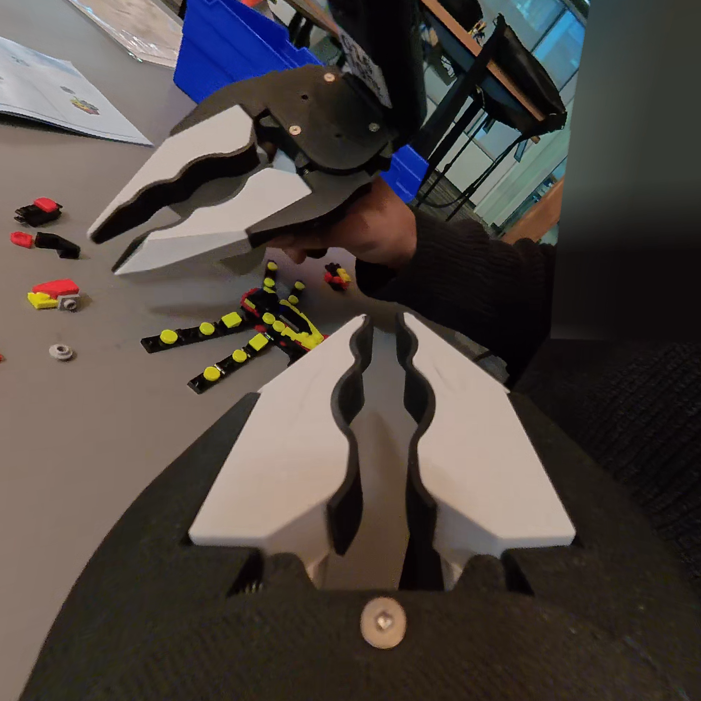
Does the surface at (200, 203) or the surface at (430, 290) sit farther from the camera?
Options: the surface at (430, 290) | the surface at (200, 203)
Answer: the surface at (430, 290)
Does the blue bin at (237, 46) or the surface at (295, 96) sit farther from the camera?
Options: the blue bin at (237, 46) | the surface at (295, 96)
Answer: the blue bin at (237, 46)
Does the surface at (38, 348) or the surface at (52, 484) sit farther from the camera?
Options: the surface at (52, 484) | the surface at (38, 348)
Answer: the surface at (38, 348)
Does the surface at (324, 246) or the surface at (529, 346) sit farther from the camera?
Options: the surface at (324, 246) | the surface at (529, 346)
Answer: the surface at (529, 346)
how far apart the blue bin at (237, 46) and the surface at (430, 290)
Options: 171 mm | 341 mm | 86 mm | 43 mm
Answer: 341 mm
